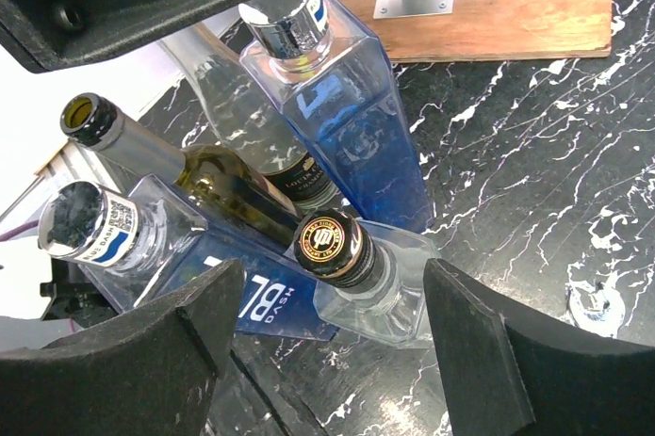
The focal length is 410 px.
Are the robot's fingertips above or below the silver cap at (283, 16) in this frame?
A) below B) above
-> A
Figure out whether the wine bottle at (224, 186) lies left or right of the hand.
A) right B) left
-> B
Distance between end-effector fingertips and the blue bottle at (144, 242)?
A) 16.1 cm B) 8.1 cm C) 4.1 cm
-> B
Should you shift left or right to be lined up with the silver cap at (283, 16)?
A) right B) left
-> B
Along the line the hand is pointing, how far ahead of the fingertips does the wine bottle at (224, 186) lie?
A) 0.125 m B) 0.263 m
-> A
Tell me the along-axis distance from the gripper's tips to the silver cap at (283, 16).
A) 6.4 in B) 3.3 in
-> B
